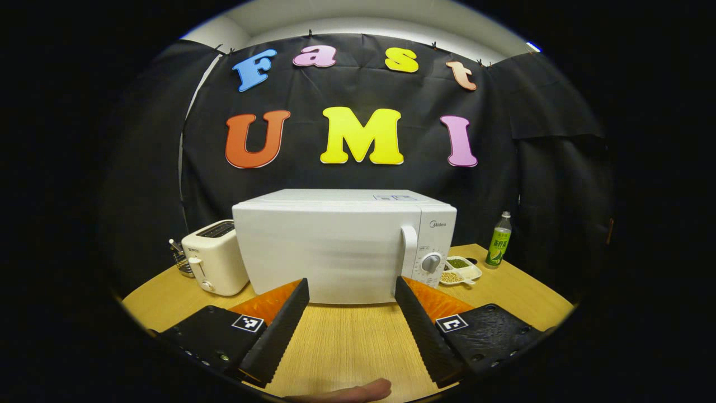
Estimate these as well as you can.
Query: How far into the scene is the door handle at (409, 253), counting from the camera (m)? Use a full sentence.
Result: As far as I can tell, the door handle at (409, 253) is 0.256 m from the camera.
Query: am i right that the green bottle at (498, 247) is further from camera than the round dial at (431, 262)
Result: Yes
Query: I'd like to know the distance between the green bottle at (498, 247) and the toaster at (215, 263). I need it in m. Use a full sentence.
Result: distance from the green bottle at (498, 247) to the toaster at (215, 263) is roughly 0.713 m
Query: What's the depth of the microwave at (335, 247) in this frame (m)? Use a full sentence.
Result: Measured from the camera, the microwave at (335, 247) is 0.273 m away.
